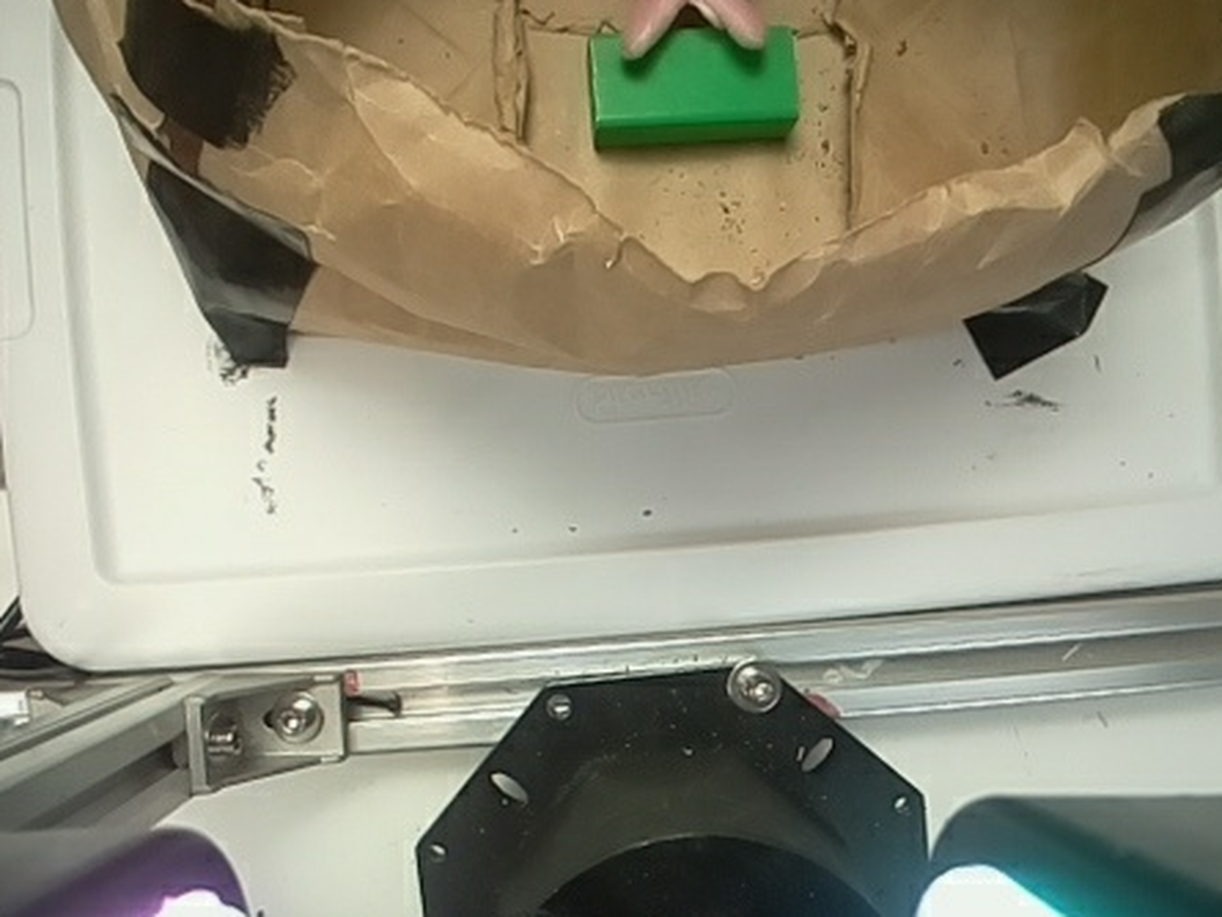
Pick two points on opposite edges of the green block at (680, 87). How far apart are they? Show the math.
Real size ~ 6.2 cm
Opposite edges: (592, 91), (798, 82)
Size in the image = sqrt((798 - 592)**2 + (91 - 82)**2) = 206 px
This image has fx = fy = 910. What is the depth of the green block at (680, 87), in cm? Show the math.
Distance = focal length * real size / size in the image = 910 * 6.2 / 206 = 27.4 cm
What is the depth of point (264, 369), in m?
0.293
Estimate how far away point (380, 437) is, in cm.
29.2
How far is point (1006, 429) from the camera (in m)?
0.286
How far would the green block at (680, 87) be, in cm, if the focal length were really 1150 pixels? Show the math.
Distance = focal length * real size / size in the image = 1150 * 6.2 / 206 = 34.6 cm
